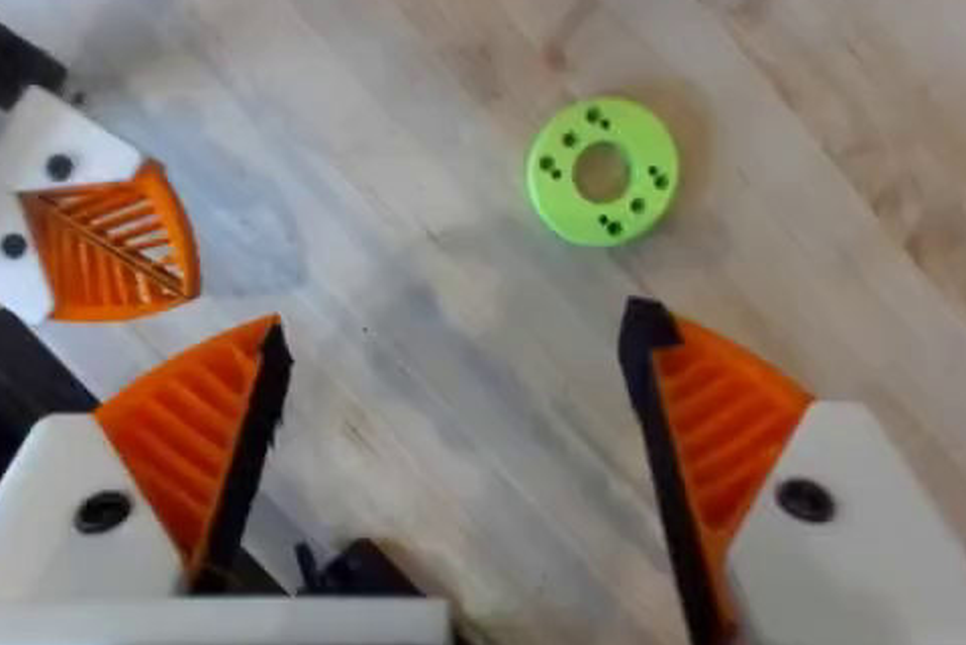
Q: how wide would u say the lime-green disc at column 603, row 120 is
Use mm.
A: 89 mm
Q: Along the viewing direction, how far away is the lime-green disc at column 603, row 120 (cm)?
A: 44.5 cm
